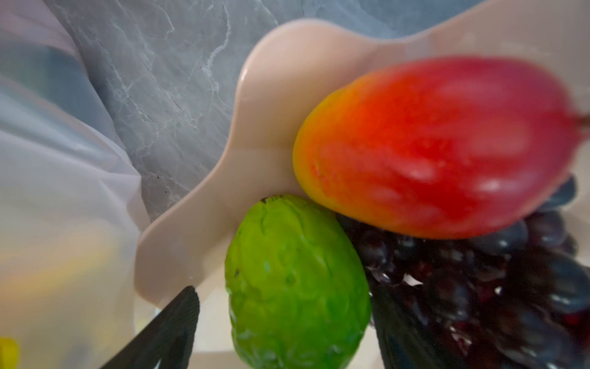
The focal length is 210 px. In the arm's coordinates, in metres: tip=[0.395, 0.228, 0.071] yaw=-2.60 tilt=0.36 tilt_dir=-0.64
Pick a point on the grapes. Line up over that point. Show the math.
Grapes: at (478, 271)
Going straight down, the gripper lands at: (285, 297)
Gap right in the image ≈ 0.076 m
Gap up in the image ≈ 0.017 m
Image right, in the arm's axes = (cos(yaw), sin(yaw)) = (cos(-2.60), sin(-2.60)) = (-0.857, -0.516)
Image up, in the arm's axes = (-sin(yaw), cos(yaw)) = (0.516, -0.857)
Move = gap right * image right + gap up * image up = 0.076 * (-0.857, -0.516) + 0.017 * (0.516, -0.857) = (-0.056, -0.054) m
New position = tip + move = (0.395, 0.228) + (-0.056, -0.054) = (0.339, 0.174) m
Length of the move = sqrt((-0.056)^2 + (-0.054)^2) = 0.078 m
Lined up already (within 0.02 m)? 0.078 >= 0.02, so no
